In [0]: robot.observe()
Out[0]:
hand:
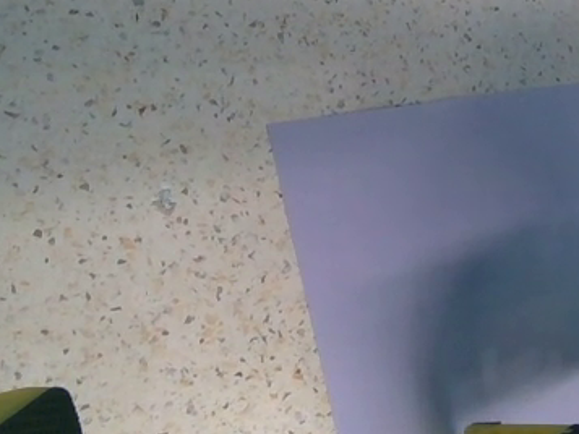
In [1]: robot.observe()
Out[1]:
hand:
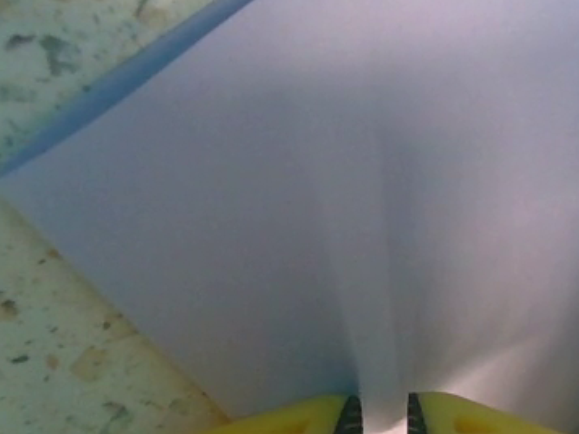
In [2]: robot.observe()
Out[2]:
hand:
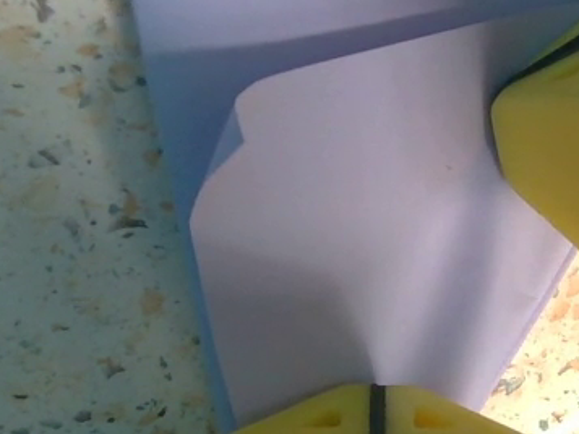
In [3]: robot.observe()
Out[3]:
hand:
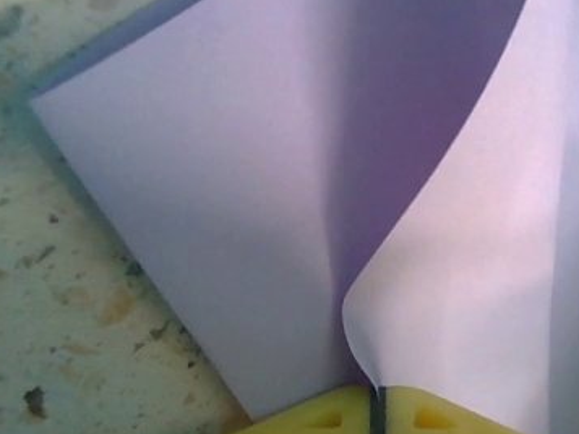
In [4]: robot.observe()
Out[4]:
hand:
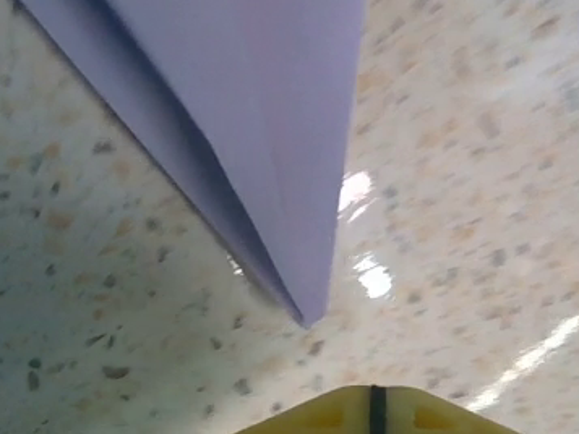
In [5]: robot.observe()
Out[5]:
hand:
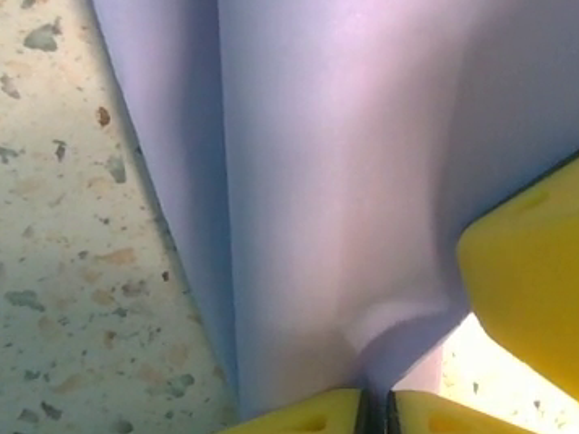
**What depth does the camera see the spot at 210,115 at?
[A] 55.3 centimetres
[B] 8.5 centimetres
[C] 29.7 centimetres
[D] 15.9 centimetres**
[B]

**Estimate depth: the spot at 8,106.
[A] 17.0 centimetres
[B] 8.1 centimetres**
[B]

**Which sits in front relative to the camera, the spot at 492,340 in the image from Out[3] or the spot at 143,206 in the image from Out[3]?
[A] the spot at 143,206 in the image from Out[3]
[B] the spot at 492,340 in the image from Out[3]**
[A]

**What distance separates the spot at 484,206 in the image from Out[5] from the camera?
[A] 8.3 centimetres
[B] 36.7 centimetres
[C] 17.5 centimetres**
[A]

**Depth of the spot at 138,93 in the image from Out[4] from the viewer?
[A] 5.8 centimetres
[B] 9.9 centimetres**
[B]

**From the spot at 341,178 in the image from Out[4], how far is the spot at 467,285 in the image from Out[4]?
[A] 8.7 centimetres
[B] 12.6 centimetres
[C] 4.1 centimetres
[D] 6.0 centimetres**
[C]

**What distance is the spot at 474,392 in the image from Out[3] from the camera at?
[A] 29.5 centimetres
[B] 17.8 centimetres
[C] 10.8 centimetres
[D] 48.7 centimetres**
[C]

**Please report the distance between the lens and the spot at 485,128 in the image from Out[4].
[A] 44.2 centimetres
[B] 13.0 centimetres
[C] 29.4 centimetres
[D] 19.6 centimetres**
[B]

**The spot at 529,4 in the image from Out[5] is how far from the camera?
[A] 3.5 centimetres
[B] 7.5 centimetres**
[B]

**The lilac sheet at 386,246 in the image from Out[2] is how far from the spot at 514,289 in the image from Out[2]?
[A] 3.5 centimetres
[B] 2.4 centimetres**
[B]

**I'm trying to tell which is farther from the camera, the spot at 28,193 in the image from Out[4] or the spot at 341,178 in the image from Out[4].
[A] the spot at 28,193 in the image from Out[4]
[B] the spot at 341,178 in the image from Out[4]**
[B]

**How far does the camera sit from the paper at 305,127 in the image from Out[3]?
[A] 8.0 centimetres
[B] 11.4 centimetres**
[A]

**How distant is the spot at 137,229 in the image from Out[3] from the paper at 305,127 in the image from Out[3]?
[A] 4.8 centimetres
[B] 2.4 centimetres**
[B]

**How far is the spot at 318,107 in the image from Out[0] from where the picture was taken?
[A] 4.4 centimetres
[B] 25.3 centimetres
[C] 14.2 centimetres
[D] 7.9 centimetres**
[B]

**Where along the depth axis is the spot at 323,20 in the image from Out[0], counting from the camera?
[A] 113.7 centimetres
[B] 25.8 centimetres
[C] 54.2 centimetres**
[B]

